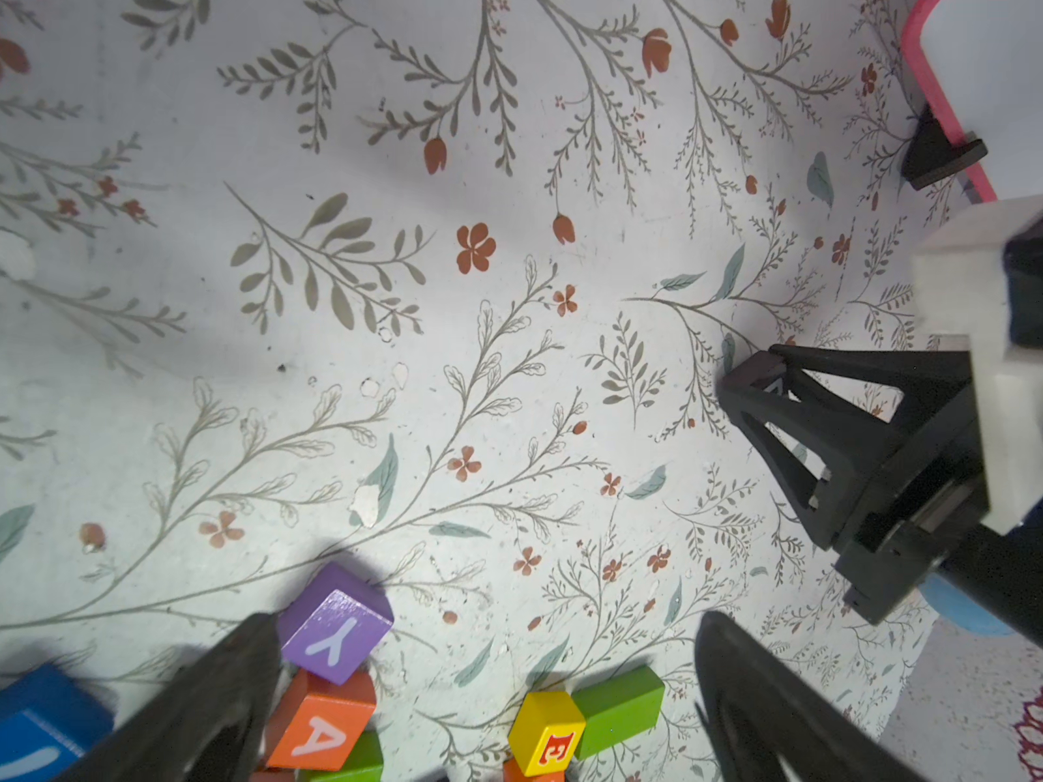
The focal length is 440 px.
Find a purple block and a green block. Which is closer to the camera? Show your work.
Purple block: pixel (330, 628), depth ≈ 15.4 cm
Green block: pixel (617, 704), depth ≈ 24.5 cm
Comparison: 15.4 < 24.5
Closer: purple block
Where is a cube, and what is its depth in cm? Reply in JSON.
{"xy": [35, 726], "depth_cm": 12.2}
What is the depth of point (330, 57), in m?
0.127
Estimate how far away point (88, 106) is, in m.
0.108
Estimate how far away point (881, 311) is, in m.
0.291
